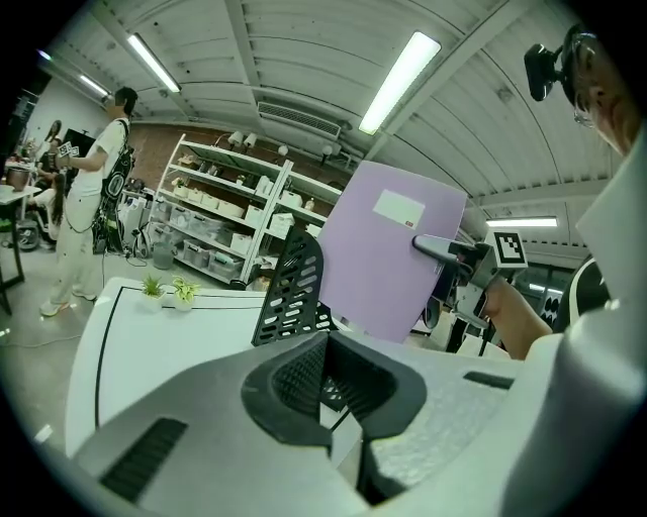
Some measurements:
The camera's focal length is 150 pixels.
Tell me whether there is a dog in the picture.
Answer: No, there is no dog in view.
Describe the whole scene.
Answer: A gripper is in the foreground, over a white table with two small green plants, and a flat purple object is held up by another gripper on the right. A person wearing a head-mounted device is partly visible at the upper right, and someone in light clothing with a backpack stands on the left. Behind them are white shelves full of bins and boxes, under a white ceiling with bright tube lights.
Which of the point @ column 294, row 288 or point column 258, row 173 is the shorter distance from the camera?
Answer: The point @ column 294, row 288, it seems.
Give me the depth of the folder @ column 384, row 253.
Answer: Maybe 27 centimeters.
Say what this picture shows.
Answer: A wide-angle view from a gripper shows a flat purple object with a pale label held by another gripper above a white table in a workshop-like room.
